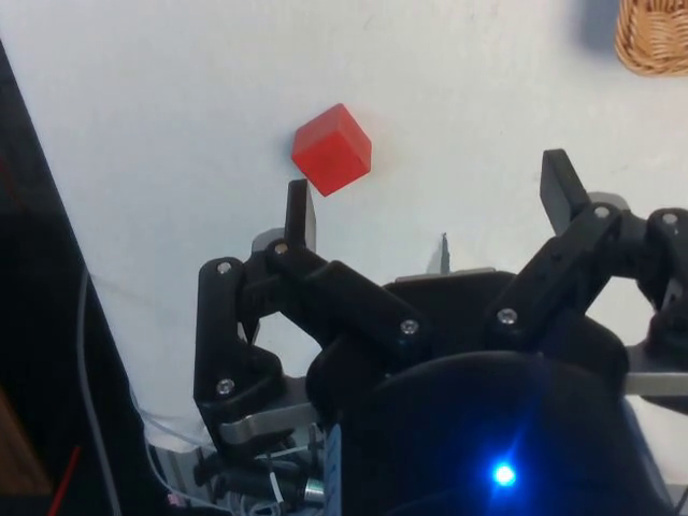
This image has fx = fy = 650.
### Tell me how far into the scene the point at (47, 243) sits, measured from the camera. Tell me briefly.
Maybe 64.8 inches.

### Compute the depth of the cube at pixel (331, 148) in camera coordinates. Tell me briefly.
Around 21.3 inches.

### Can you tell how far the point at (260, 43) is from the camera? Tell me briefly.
The depth is 21.3 inches.

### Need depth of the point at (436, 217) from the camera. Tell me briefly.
I'd say 25.3 inches.

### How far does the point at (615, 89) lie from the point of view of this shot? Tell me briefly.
About 21.8 inches from the camera.

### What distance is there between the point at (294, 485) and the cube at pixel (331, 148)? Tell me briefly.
Around 19.9 inches.

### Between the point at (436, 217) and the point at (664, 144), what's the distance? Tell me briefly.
Close to 8.3 inches.

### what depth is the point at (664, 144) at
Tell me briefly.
Roughly 22.9 inches from the viewpoint.

